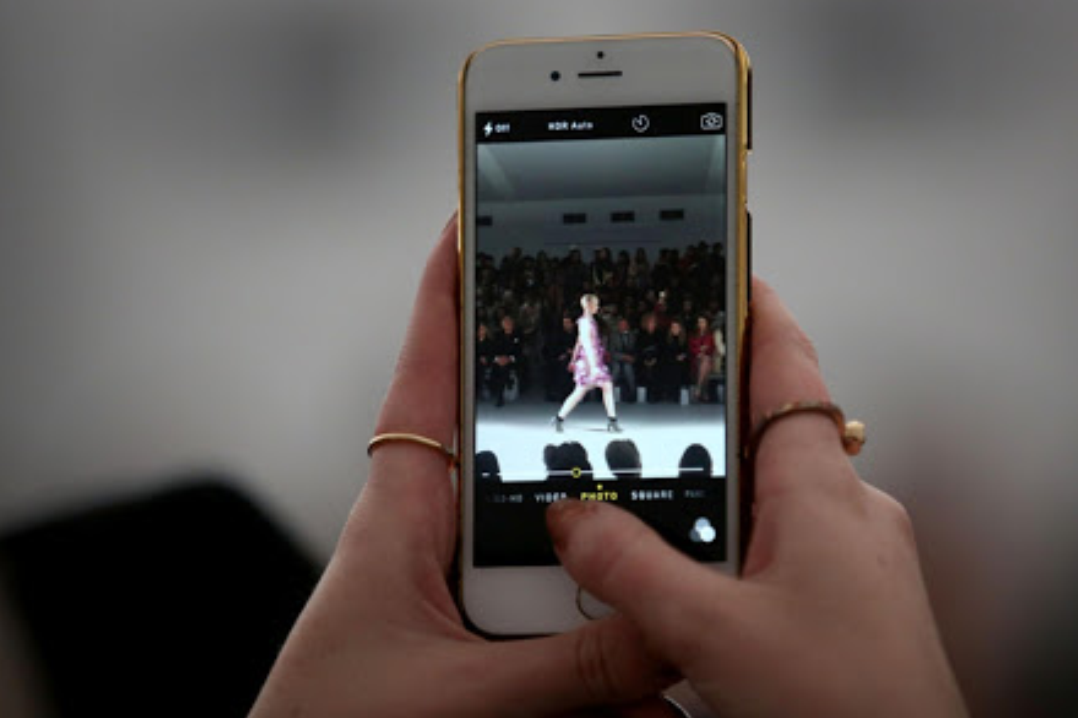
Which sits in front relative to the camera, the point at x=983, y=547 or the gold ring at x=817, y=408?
gold ring at x=817, y=408
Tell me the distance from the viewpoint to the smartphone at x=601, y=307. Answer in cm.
32
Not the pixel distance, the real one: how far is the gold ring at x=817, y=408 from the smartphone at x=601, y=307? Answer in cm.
6
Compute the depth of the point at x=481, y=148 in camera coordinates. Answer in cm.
33
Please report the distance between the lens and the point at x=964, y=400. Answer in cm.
41
